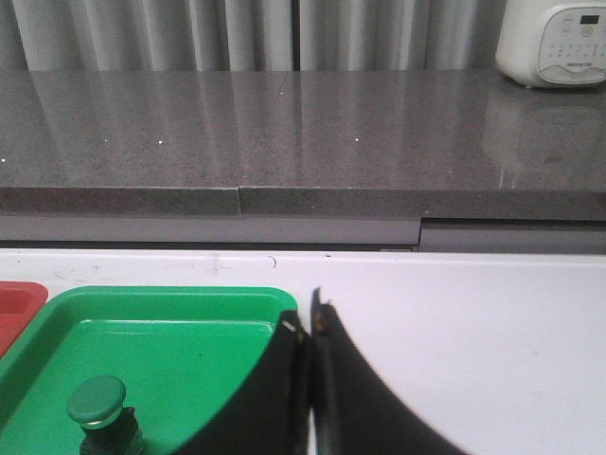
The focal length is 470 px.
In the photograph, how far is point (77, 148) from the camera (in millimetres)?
675

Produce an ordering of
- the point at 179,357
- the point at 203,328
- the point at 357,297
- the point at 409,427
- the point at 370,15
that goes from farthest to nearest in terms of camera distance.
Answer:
the point at 370,15, the point at 357,297, the point at 203,328, the point at 179,357, the point at 409,427

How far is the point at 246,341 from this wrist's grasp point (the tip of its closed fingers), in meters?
0.36

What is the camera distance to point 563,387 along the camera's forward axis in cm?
41.1

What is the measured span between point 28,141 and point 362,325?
22.15 inches

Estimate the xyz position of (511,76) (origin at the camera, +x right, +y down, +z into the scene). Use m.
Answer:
(0.406, -0.269, 0.902)

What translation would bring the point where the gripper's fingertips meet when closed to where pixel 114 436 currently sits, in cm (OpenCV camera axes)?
(-13.3, 12.1, 21.2)

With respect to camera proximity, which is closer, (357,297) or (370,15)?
(357,297)

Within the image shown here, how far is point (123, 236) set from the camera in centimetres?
61.9

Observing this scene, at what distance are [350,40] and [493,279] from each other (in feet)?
2.21

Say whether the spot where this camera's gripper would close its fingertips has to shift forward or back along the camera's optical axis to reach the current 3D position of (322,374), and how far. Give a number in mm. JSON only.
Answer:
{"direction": "back", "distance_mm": 32}

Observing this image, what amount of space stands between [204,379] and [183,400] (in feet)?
0.09

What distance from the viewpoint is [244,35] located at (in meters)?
1.04

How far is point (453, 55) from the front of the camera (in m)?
1.05

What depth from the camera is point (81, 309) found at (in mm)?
492

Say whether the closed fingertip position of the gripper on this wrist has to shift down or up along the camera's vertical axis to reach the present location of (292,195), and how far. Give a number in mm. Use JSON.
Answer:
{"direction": "up", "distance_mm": 57}

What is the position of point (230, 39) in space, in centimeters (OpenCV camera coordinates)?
(-15.6, -39.6, 104.9)

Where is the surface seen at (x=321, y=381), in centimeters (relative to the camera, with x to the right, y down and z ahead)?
(0.4, 3.0, 8.5)

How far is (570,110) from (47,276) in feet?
2.70

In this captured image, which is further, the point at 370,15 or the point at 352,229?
the point at 370,15

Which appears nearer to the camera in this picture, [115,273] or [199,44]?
[115,273]

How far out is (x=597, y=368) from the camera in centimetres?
42.9

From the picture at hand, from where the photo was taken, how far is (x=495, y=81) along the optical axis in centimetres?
95.3

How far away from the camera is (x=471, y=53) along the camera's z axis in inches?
41.41

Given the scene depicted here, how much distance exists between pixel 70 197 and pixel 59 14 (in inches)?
25.97

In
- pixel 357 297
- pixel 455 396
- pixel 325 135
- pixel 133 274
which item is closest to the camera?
pixel 455 396

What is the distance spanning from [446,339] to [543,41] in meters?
0.61
